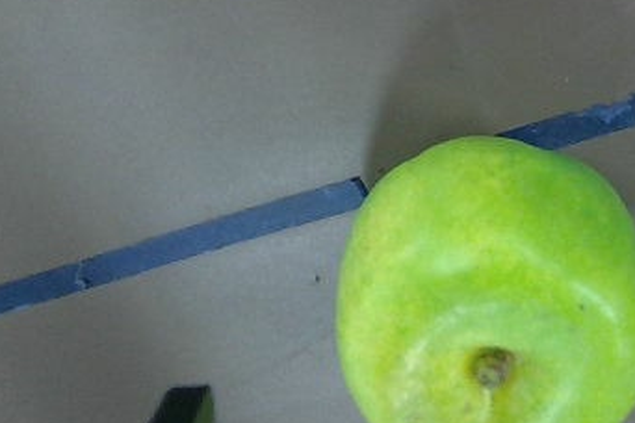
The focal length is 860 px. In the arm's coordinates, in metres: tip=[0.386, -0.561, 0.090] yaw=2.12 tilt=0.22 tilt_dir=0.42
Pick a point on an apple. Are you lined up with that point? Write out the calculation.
Apple: at (498, 312)
Spot straight below the gripper: (466, 319)
Gap right in the image ~ 0.007 m
Gap up in the image ~ 0.002 m
Image right, in the arm's axes = (cos(yaw), sin(yaw)) = (cos(2.12), sin(2.12)) = (-0.522, 0.853)
Image up, in the arm's axes = (-sin(yaw), cos(yaw)) = (-0.853, -0.522)
Move = gap right * image right + gap up * image up = 0.007 * (-0.522, 0.853) + 0.002 * (-0.853, -0.522) = (-0.005, 0.005) m
New position = tip + move = (0.386, -0.561) + (-0.005, 0.005) = (0.381, -0.556) m
Distance to move = sqrt((-0.005)**2 + 0.005**2) = 0.007 m
Lined up (within 0.02 m)? 0.007 < 0.02, so yes
